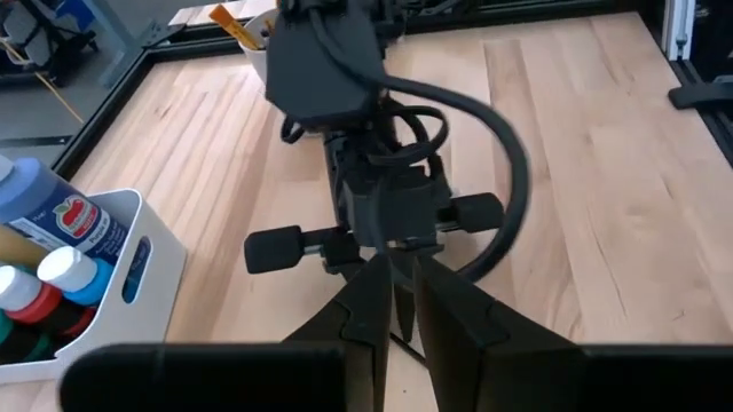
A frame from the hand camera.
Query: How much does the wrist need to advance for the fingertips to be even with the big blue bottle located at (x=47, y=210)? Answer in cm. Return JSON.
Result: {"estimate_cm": 15}
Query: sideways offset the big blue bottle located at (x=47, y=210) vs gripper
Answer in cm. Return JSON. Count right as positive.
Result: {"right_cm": -24}
